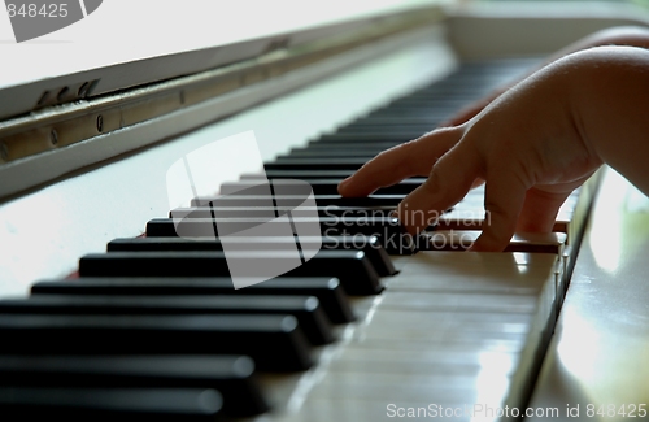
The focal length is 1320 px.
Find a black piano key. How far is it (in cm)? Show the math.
Pixel: (208, 287)
Endpoints: (34, 285), (345, 295)
Span in pixels = √((345 - 34)² + (295 - 285)²) = 311 px
Real span ≈ 9.2 cm
Depth = focal length × real span / span in pixels = 1320 × 9.2 / 311 = 39.0 cm
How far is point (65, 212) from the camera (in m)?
0.421
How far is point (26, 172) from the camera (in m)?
0.410
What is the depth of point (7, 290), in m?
0.388
